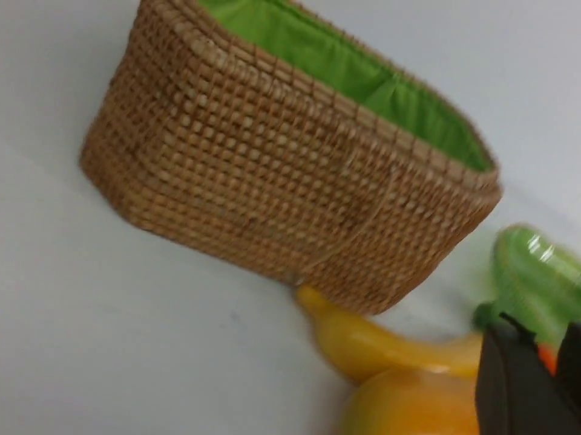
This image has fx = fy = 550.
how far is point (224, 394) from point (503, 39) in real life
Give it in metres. From point (503, 39) to point (224, 394) it is 0.614 metres.
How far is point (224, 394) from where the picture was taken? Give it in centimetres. Point (224, 394) is at a depth of 28.8 centimetres.
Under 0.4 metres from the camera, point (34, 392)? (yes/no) Yes.
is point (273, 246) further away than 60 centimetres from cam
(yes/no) No.
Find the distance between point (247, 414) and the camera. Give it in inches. From the viewpoint of this photo, point (247, 414) is 11.4 inches away.
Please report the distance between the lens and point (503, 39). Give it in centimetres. The distance from the camera to point (503, 39) is 70.3 centimetres.
